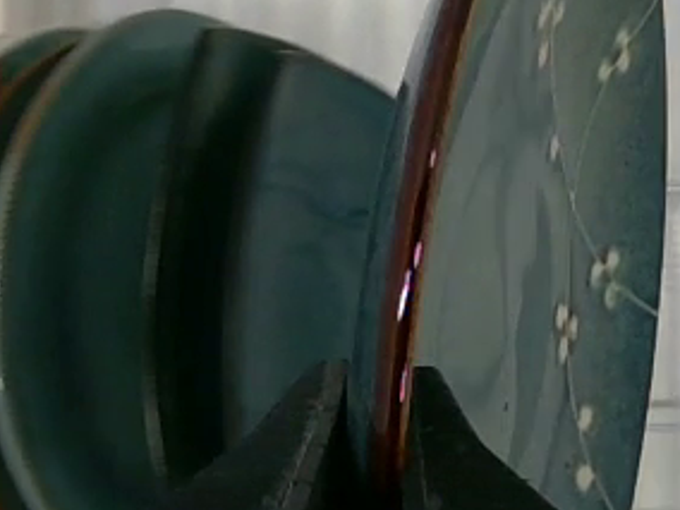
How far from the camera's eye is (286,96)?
29.3 cm

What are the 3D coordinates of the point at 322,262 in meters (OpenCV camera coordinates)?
(-0.005, 0.002, 0.297)

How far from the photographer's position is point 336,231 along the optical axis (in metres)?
0.303

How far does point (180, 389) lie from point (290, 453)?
7.11 inches

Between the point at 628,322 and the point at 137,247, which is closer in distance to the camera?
the point at 628,322

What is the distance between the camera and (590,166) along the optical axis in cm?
23.1

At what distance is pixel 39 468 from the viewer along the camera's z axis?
274 millimetres

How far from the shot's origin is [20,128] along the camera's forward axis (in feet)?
0.929

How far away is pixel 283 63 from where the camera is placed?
296 millimetres

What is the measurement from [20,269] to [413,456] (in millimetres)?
202

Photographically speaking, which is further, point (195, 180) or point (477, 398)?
point (195, 180)

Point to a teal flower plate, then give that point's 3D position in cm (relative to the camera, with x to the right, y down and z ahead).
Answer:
[544, 164], at (4.6, -2.0, 20.8)

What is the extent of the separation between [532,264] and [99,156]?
0.163 m

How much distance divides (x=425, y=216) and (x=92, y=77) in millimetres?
211

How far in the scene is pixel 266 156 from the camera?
285 mm

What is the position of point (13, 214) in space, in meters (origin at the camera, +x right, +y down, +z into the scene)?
(-0.093, -0.012, 0.276)

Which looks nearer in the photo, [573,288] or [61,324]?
[573,288]

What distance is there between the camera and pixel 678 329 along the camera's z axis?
42.6 cm
